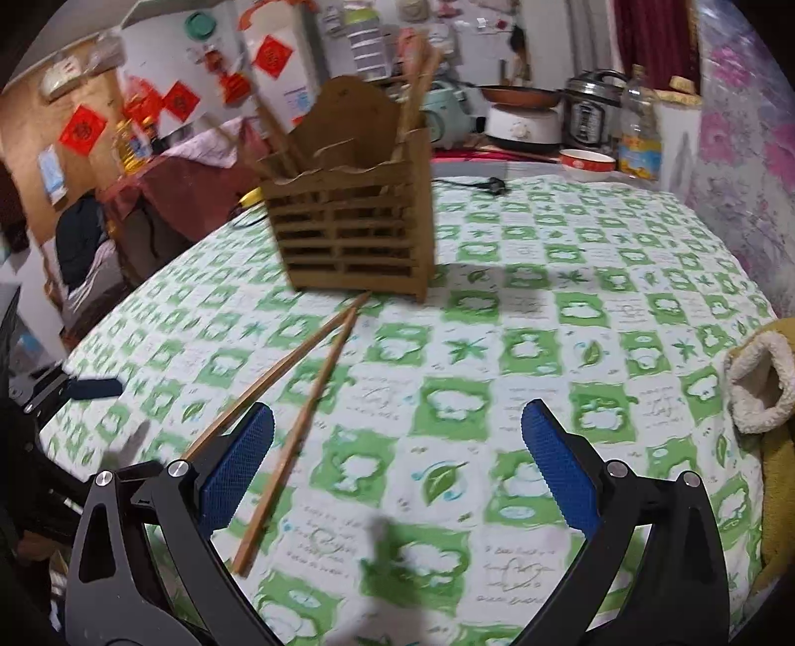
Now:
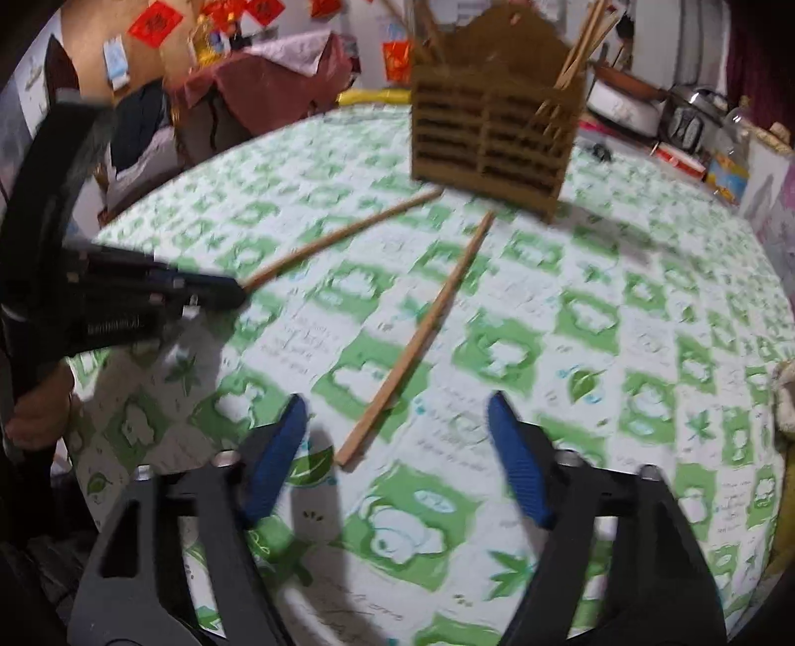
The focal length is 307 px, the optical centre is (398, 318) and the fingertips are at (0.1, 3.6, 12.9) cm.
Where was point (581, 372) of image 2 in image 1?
[439, 469]
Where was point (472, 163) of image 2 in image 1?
[334, 265]
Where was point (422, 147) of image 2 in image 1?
[290, 259]
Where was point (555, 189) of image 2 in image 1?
[414, 268]
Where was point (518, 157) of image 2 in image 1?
[372, 247]
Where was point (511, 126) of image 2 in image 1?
[358, 219]
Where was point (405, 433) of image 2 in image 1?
[277, 546]
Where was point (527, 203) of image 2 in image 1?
[395, 290]
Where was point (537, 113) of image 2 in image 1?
[381, 194]
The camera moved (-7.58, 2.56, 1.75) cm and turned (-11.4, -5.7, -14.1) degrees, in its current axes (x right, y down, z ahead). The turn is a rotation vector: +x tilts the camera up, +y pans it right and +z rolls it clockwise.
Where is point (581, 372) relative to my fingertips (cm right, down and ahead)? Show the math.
Same point in image 1: (439, 469)
Lens distortion: too large to triangulate
Depth by eye ≈ 13.7 cm
Right of the camera ≈ 9.5 cm
Down from the camera ≈ 2.8 cm
Offset = (right, down, depth) - fingertips = (9.5, 2.8, 13.7) - (0.1, 3.6, 12.9) = (9.4, -0.8, 0.8) cm
Between the fingers? no
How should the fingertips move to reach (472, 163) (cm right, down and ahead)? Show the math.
Same point in image 1: (334, 265)
Lens distortion: too large to triangulate
Depth by eye ≈ 23.7 cm
Right of the camera ≈ 6.5 cm
Down from the camera ≈ -13.5 cm
Offset = (right, down, depth) - fingertips = (6.5, -13.5, 23.7) - (0.1, 3.6, 12.9) = (6.4, -17.1, 10.8) cm
Between the fingers? no
